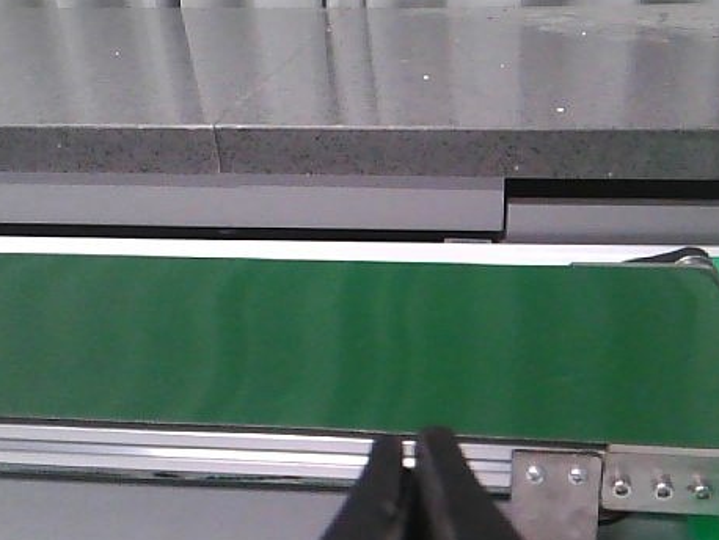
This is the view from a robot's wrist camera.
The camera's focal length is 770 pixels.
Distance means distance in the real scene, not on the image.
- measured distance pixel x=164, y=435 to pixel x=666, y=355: 8.5 in
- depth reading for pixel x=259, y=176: 24.2 in
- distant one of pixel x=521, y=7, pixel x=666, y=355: pixel x=521, y=7
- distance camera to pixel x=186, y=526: 14.1 in
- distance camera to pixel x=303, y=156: 23.3 in
